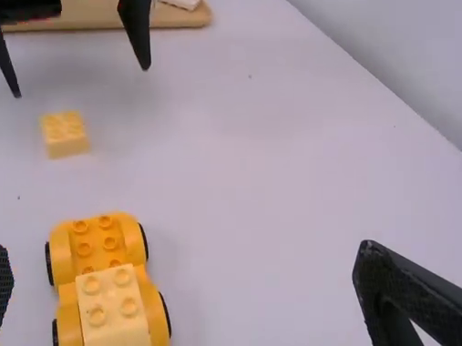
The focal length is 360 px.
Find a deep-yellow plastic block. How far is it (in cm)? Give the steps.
Pixel: (63, 129)
Opposite edges: (60, 113), (69, 155)
Span in the image = sqrt((69 - 60)^2 + (155 - 113)^2) = 43 px
True span ≈ 3.8 cm
Distance = focal length * true span / span in the image = 360 * 3.8 / 43 = 31.8 cm
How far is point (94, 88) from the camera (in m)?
0.372
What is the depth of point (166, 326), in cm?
19.0
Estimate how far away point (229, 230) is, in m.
0.269
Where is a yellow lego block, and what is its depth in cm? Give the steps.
Pixel: (111, 310)
Opposite edges: (79, 315), (143, 304)
Span in the image = sqrt((143 - 79)^2 + (315 - 304)^2) = 65 px
True span ≈ 3.2 cm
Distance = focal length * true span / span in the image = 360 * 3.2 / 65 = 17.7 cm
